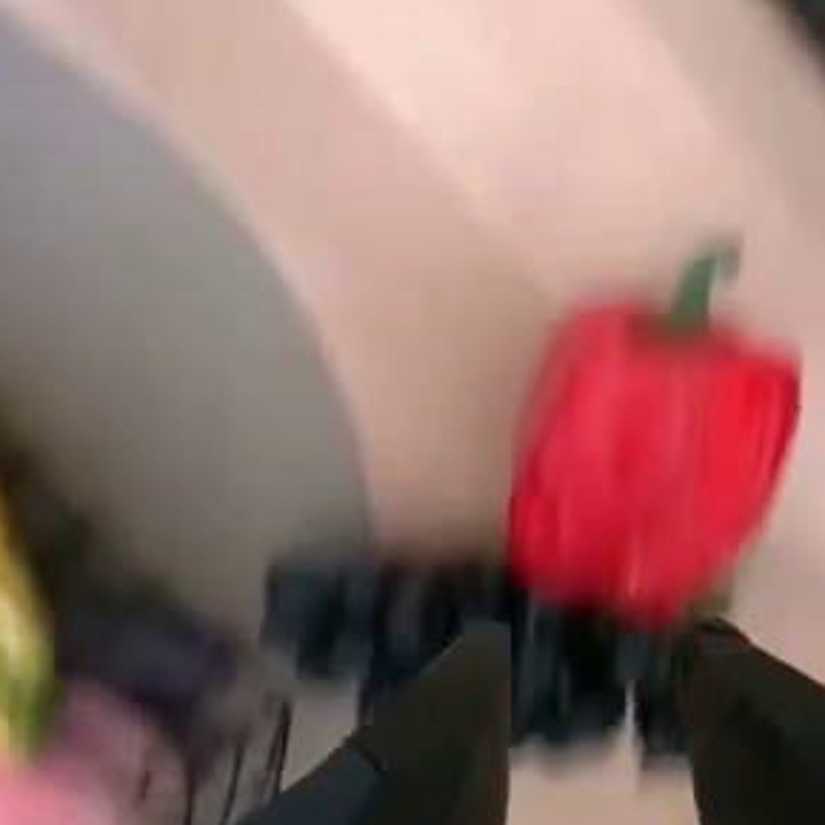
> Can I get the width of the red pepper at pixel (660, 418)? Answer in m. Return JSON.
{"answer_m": 0.067}
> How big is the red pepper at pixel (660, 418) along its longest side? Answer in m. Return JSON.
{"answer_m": 0.108}
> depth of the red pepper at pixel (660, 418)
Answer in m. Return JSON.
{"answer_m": 0.231}
